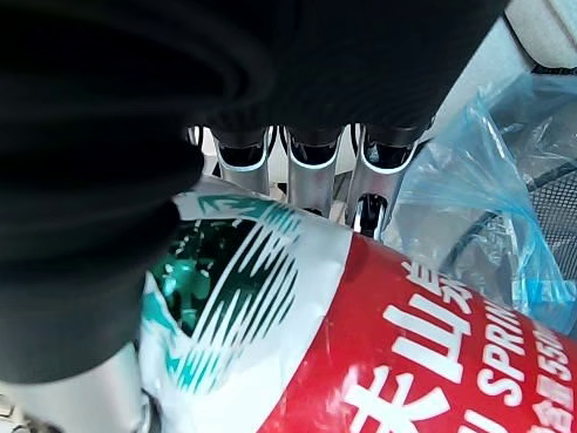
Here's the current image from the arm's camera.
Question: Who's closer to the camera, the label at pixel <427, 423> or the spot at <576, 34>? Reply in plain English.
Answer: Of the label at pixel <427, 423> and the spot at <576, 34>, the one in front from the camera's view is the label at pixel <427, 423>.

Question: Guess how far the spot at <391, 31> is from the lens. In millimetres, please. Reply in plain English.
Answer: The picture puts the spot at <391, 31> at a depth of 55 mm.

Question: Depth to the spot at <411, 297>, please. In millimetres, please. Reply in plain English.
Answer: The spot at <411, 297> has a depth from the camera of 82 mm.

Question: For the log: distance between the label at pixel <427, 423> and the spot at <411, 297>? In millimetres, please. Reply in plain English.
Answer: The spot at <411, 297> lies at a distance from the label at pixel <427, 423> of about 27 mm.

